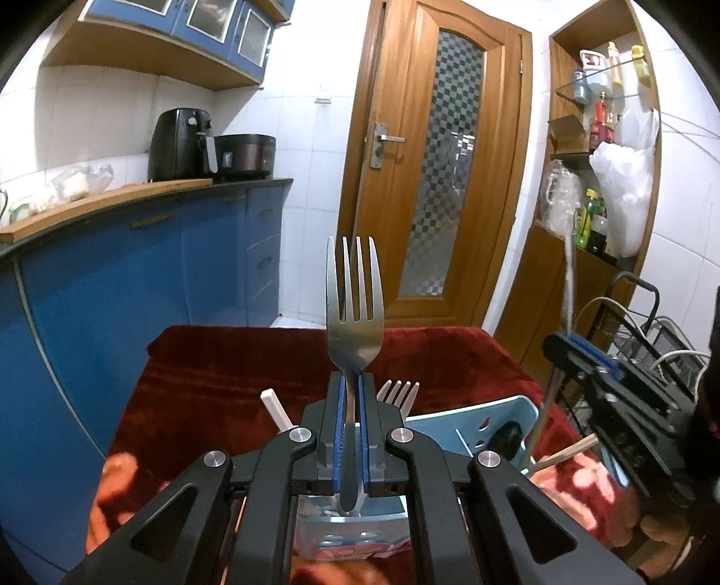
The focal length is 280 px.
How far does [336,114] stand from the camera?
1088mm

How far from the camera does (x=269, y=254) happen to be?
51.05 inches

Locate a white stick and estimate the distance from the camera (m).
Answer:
(278, 410), 0.136 m

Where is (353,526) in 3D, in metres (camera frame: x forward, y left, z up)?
(0.106, 0.000, -0.107)

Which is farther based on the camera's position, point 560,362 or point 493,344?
point 493,344

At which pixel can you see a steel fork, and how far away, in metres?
(355, 339), 0.116 metres

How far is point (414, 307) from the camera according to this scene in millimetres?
1302

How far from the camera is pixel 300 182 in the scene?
1265 millimetres

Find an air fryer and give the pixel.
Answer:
(180,144)

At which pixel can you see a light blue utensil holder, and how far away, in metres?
(477, 428), 0.193 metres

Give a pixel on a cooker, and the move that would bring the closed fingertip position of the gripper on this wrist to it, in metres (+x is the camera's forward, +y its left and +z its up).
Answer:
[245, 153], offset (0.852, 0.457, 0.690)

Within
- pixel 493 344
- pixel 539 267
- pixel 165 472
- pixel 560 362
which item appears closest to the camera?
pixel 560 362

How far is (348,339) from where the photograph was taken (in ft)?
0.378

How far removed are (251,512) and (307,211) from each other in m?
1.407

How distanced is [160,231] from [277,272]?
92.4 centimetres

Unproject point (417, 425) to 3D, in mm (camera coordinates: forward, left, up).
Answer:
(170, -42, -78)

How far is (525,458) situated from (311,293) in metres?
1.442

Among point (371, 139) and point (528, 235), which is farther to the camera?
point (528, 235)

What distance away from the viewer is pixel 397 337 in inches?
17.98

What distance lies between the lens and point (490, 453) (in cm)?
6.6

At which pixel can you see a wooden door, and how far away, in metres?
[441, 167], 1.011 metres

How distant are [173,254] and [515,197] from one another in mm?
1432

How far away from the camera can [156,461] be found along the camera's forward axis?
0.188m
